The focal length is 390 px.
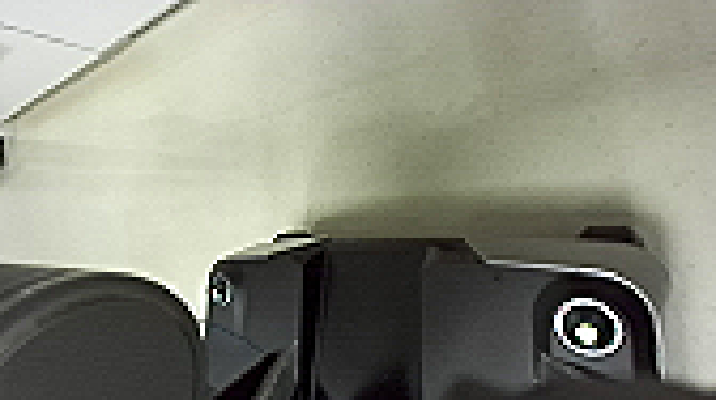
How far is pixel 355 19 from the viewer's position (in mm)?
849

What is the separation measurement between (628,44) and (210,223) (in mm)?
1037

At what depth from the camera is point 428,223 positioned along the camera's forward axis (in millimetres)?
749

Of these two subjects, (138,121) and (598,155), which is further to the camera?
(138,121)

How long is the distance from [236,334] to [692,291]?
682 mm

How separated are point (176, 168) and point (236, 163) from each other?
28.1cm

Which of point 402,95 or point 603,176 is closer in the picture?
point 603,176

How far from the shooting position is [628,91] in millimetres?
588

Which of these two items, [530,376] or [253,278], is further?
[253,278]

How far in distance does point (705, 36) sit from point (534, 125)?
0.799 feet

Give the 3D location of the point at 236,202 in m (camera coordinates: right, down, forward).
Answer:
(-0.330, 0.007, 1.055)

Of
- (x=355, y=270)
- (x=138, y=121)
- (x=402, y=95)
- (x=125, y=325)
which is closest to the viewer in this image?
(x=125, y=325)

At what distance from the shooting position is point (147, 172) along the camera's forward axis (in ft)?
4.290

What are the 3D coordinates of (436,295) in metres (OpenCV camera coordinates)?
(0.094, 0.113, 0.454)

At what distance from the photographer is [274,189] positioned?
97.5 centimetres

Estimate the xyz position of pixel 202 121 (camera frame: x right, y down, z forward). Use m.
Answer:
(-0.457, -0.233, 1.140)

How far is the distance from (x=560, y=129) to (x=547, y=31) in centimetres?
16.9

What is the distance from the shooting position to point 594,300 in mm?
359

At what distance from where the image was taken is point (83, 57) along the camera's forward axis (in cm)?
131.0

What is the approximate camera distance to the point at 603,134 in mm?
604

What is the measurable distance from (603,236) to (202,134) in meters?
1.032

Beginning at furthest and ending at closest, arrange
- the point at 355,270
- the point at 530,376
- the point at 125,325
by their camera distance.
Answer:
the point at 355,270 → the point at 530,376 → the point at 125,325

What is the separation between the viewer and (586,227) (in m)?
0.569
